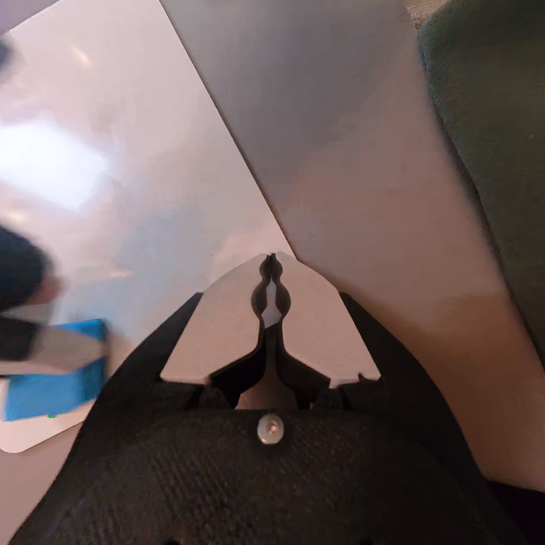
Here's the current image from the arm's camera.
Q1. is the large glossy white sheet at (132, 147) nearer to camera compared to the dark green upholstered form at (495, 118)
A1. No

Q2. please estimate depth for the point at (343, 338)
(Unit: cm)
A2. 7.6 centimeters

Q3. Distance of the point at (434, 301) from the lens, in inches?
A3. 5.4 inches

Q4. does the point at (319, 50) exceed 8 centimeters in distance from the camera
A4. Yes

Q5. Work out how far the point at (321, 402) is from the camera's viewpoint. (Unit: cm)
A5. 5.8 centimeters

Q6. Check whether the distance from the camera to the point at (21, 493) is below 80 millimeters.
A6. No

